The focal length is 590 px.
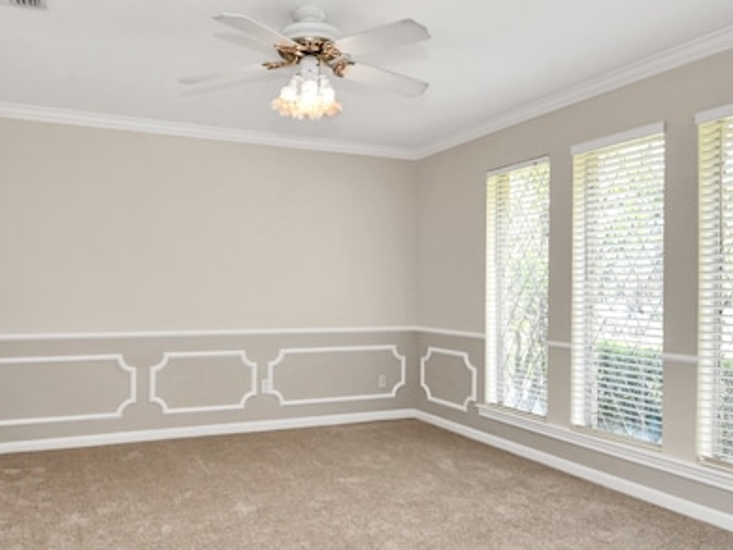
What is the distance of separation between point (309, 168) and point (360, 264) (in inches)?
39.8

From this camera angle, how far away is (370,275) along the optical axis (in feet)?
18.6

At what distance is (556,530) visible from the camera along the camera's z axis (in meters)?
3.20

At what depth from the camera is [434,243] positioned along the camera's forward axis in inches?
224

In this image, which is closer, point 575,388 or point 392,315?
point 575,388

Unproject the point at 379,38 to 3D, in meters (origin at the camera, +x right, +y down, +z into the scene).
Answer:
(0.04, -0.95, 2.44)

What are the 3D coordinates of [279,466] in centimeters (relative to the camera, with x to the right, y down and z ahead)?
(-62, 134, 407)

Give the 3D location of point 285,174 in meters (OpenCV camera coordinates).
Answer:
(-0.74, -0.90, 5.26)

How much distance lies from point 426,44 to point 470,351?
8.86 feet

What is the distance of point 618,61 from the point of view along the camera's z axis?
379cm

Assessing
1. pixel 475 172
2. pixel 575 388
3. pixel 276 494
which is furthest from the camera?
pixel 475 172

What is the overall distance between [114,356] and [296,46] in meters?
3.00

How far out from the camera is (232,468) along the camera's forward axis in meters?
3.96

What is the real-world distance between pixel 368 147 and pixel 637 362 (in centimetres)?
293

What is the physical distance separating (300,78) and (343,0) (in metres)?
0.44

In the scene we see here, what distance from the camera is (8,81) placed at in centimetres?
362

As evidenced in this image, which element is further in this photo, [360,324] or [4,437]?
[360,324]

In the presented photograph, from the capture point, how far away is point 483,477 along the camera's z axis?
4033 mm

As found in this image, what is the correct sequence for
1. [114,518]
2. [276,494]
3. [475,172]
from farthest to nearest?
[475,172] → [276,494] → [114,518]

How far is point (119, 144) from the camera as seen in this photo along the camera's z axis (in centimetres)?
453

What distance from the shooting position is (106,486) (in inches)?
136

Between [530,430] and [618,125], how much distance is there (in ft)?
7.16
